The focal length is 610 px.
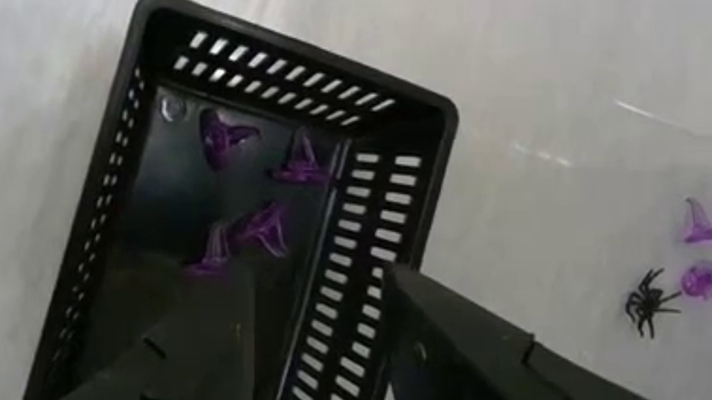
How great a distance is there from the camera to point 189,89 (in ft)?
0.730

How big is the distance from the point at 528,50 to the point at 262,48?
0.152 meters

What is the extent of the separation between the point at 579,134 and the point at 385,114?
0.129 metres

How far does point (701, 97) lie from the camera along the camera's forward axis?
341 millimetres

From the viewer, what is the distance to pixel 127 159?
21.1cm

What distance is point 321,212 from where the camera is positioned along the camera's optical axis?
249 mm

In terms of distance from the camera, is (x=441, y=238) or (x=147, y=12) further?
(x=441, y=238)

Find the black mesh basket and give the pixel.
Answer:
[258,223]

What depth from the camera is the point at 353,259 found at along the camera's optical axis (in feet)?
0.768

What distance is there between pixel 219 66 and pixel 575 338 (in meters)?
0.220

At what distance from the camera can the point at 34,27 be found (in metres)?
0.200

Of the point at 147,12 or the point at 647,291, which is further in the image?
the point at 647,291

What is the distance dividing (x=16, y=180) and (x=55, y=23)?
0.190ft

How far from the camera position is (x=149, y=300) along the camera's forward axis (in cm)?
22.2

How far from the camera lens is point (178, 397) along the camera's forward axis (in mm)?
59

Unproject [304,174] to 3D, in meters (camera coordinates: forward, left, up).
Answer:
(0.243, 0.021, 0.010)

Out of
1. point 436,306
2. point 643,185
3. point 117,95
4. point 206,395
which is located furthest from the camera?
point 643,185

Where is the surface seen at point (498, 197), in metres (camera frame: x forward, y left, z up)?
(0.291, -0.063, 0.002)
